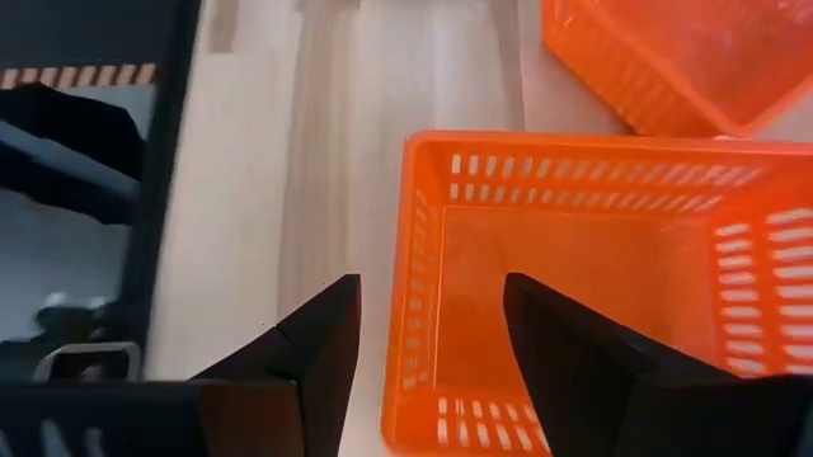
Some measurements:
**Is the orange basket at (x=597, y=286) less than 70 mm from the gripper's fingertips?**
No.

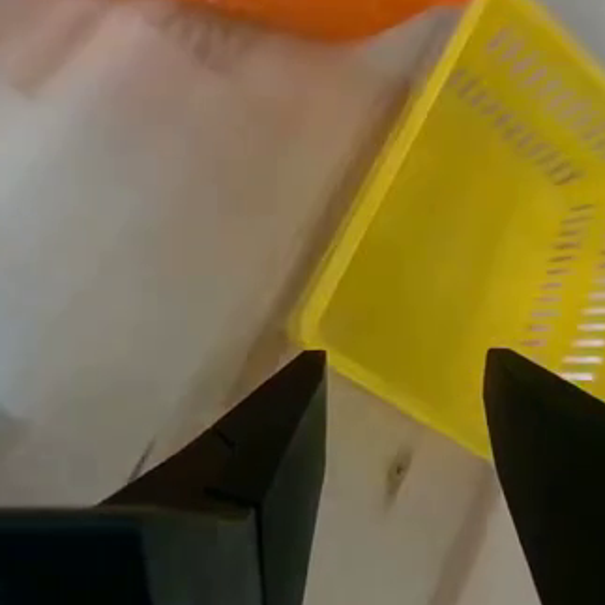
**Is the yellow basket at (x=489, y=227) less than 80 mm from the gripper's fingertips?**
No.

